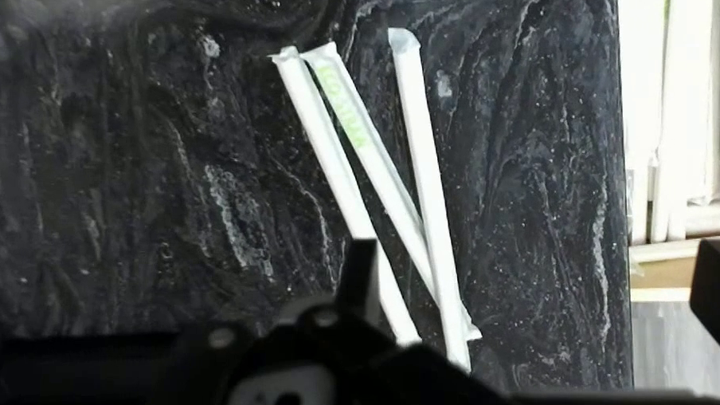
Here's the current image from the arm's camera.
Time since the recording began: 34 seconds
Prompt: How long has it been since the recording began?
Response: It has been 34 seconds since the recording began.

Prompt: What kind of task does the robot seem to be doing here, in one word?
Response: Grasping

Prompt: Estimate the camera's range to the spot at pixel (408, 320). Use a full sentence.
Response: The picture puts the spot at pixel (408, 320) at a depth of 43.8 centimetres.

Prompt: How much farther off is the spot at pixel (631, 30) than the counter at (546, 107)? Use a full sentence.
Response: From the camera, the spot at pixel (631, 30) is more distant than the counter at (546, 107) by 6.1 centimetres.

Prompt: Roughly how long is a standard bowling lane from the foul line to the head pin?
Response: A standard bowling lane is about 60 feet, or roughly 18 metres, from the foul line to the head pin.

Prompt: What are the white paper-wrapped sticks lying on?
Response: They are lying on a dark, marbled surface.

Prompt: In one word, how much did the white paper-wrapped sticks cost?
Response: Unknown

